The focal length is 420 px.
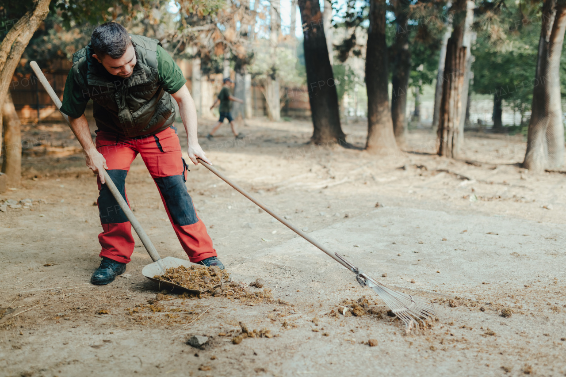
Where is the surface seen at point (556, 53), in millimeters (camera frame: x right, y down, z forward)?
(4501, -2227, 6977)

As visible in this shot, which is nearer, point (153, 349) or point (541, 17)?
point (153, 349)

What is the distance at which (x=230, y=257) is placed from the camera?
3.58 m

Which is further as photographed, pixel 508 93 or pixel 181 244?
pixel 508 93

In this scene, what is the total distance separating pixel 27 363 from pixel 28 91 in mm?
14734

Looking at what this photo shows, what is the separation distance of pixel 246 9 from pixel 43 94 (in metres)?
9.93

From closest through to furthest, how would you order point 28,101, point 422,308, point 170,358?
point 170,358 < point 422,308 < point 28,101

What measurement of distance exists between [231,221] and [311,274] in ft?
5.92

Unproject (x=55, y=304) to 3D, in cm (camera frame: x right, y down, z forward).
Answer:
(-139, 71, 259)

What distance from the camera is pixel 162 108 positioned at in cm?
291

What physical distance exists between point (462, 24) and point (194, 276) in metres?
7.52

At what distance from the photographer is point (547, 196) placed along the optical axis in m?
5.64

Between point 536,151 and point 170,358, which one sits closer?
point 170,358

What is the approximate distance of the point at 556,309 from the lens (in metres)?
2.50

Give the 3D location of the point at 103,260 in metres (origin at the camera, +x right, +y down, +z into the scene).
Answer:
(-1.28, 0.51, 3.03)

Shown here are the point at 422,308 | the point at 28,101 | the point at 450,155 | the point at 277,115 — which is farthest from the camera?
the point at 277,115

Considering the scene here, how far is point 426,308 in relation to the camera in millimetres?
2428

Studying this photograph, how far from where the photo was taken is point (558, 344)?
212 cm

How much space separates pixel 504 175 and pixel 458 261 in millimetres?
4589

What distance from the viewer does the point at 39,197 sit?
549 cm

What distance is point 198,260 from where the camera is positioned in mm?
3029

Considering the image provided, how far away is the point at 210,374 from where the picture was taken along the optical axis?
6.17ft

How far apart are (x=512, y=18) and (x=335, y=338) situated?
9465 millimetres
